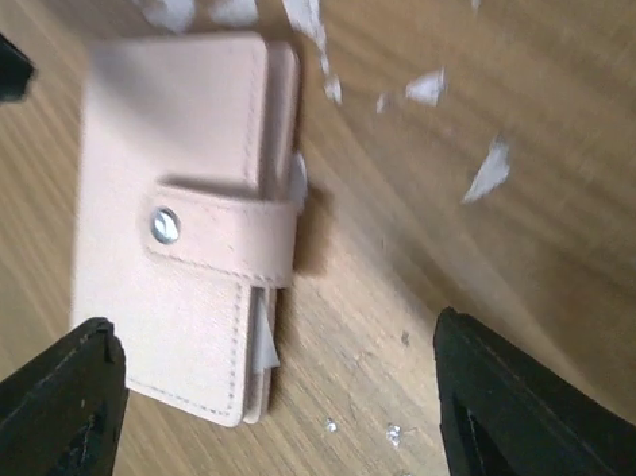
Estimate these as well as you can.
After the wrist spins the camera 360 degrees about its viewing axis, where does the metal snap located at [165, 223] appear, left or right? left
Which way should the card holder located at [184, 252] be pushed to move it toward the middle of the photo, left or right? right
